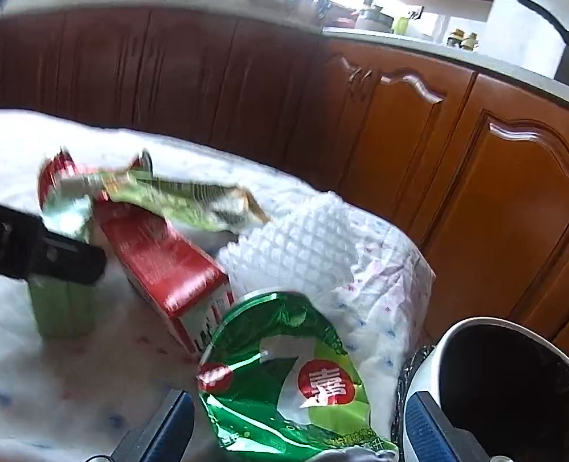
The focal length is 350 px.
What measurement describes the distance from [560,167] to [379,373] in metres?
0.568

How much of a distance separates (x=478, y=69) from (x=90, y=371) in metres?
0.855

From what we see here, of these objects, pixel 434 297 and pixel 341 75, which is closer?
pixel 434 297

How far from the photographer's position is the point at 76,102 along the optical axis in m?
1.202

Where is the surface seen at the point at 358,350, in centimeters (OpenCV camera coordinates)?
(4.3, 6.7, 18.9)

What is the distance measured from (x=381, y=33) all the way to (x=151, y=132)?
98.4 centimetres

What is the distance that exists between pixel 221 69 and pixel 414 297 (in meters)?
1.352

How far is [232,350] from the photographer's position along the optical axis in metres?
0.125

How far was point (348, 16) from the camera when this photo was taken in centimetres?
164.9

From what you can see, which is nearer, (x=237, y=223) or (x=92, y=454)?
(x=92, y=454)

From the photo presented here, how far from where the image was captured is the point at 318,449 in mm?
86

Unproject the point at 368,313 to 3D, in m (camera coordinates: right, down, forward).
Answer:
(0.056, 0.054, 0.223)

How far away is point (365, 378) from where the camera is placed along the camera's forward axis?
6.71 inches

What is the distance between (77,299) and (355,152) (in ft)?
3.471

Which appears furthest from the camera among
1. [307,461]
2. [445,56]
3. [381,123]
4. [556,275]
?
[381,123]

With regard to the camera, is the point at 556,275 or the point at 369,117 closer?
the point at 556,275

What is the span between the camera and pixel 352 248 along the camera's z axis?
0.692ft

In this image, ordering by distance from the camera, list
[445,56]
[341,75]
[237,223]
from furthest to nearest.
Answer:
1. [341,75]
2. [445,56]
3. [237,223]

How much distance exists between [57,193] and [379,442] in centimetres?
20.5

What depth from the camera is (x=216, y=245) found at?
222 mm

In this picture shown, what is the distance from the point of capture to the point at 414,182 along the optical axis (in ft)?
2.789

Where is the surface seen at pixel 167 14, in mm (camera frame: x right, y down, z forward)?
(-459, -885, 1145)

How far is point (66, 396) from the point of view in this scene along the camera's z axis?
124 millimetres
